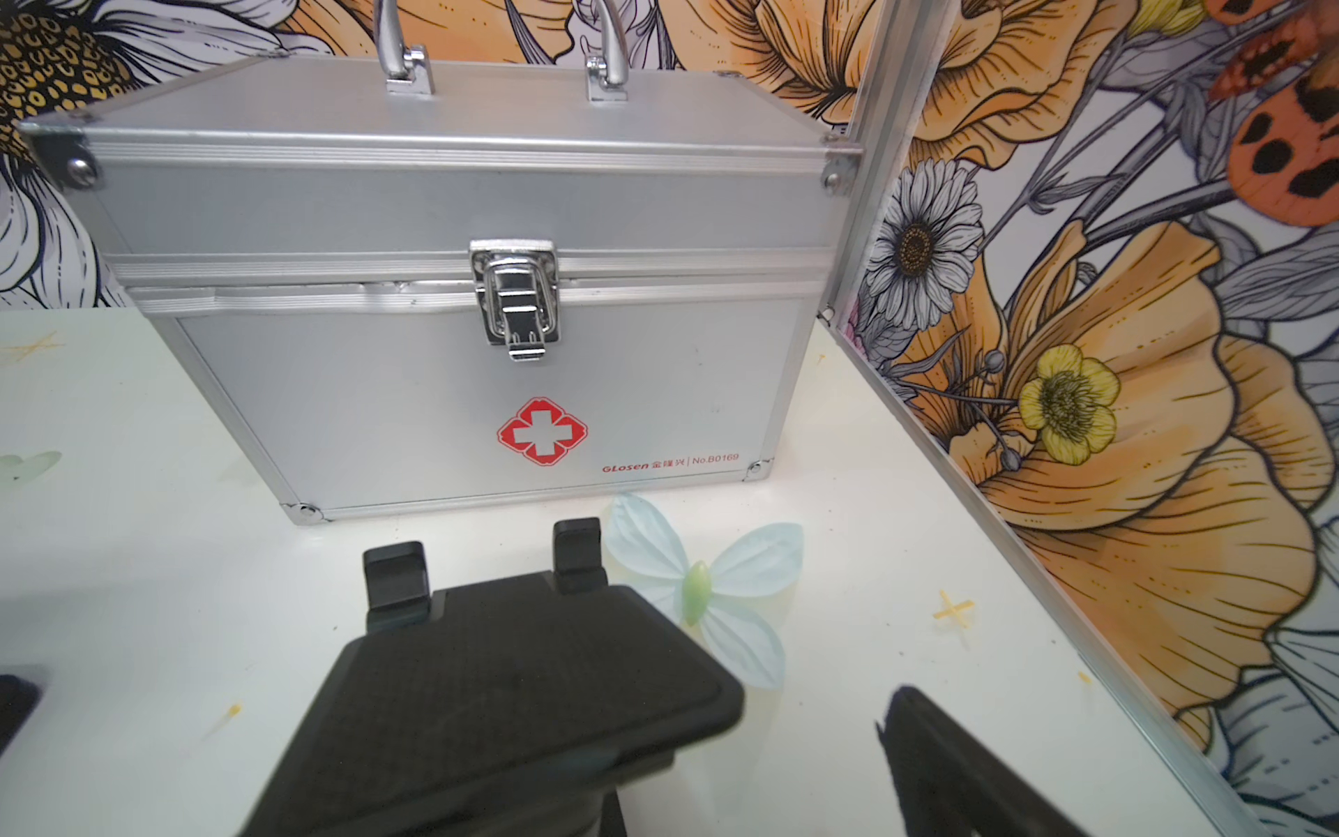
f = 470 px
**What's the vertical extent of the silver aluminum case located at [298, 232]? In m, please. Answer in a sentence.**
It stands 0.160 meters high.

